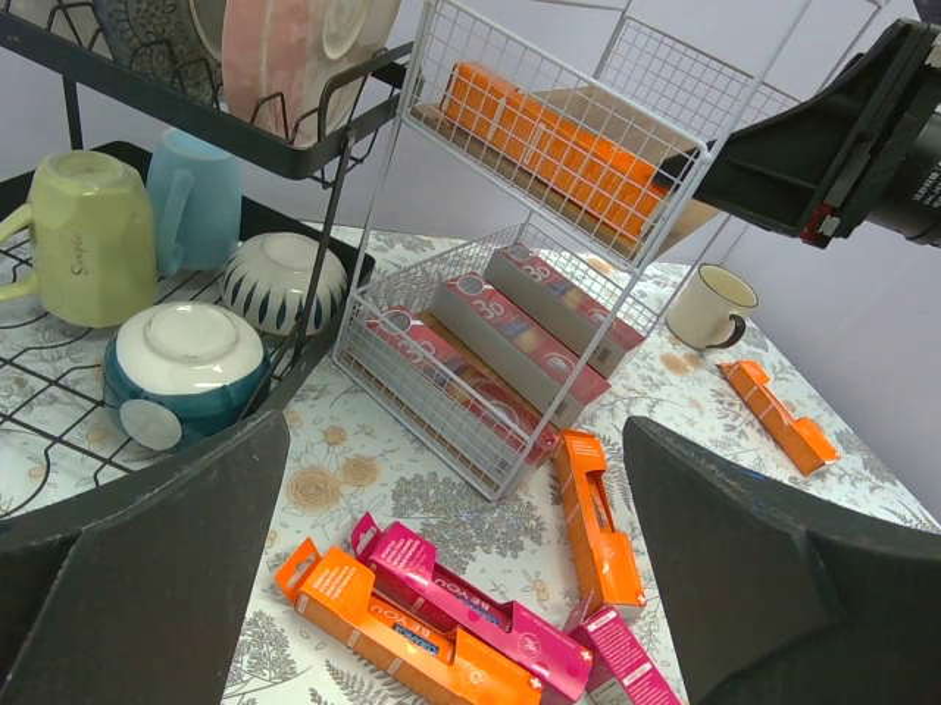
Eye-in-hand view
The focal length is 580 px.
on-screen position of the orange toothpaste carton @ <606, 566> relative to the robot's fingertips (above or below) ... below
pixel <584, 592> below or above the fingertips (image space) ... below
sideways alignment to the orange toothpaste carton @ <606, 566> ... right by 11 centimeters
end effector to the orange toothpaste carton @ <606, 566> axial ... 7 centimeters
